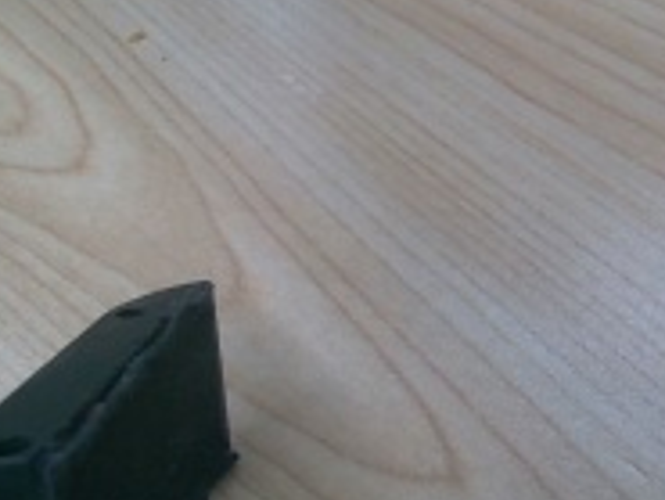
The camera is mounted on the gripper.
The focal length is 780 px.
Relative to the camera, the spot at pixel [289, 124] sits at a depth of 13.0 centimetres.
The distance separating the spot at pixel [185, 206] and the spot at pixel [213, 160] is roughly 0.9 centimetres.
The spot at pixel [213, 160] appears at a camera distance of 12.9 centimetres.
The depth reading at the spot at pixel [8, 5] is 15.3 centimetres.
